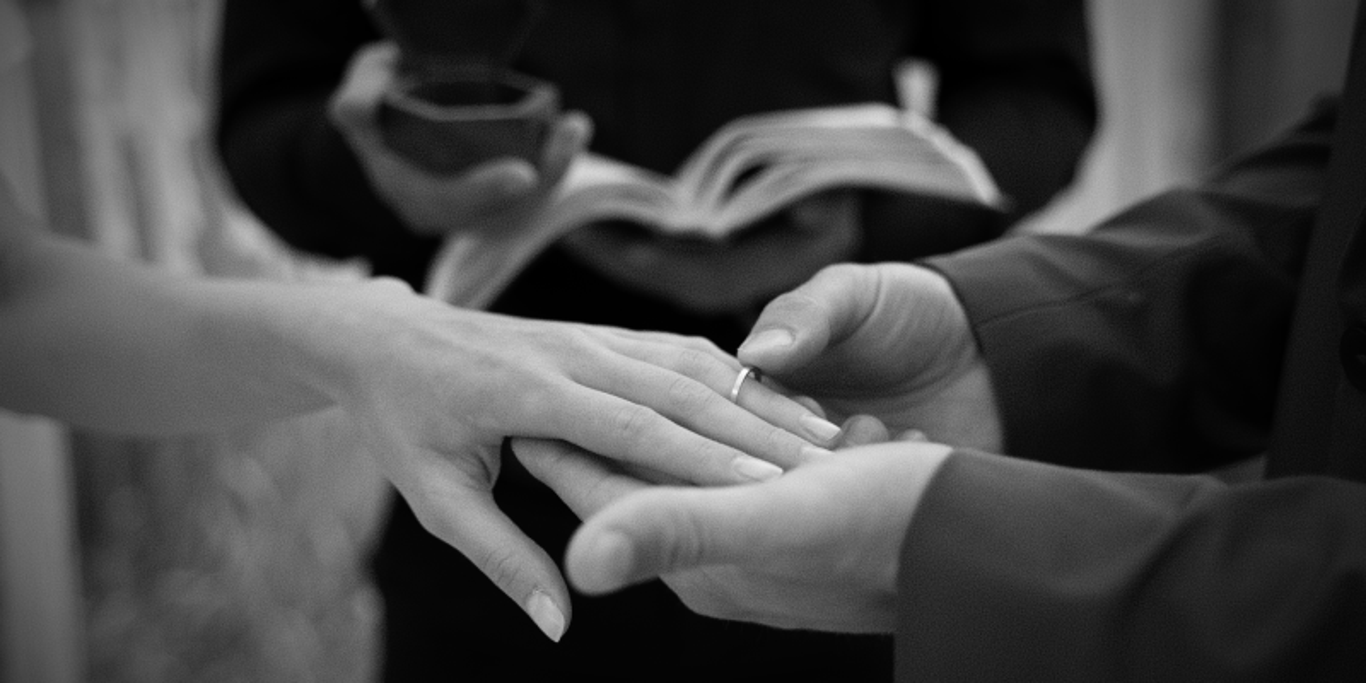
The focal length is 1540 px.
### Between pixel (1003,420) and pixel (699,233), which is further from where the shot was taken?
pixel (699,233)

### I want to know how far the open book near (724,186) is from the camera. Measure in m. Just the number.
0.795

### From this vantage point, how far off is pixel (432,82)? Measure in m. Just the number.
0.770

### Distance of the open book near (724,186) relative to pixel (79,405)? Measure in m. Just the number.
0.334

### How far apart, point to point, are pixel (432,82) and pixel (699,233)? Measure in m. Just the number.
0.153

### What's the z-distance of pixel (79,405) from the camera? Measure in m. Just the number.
0.734

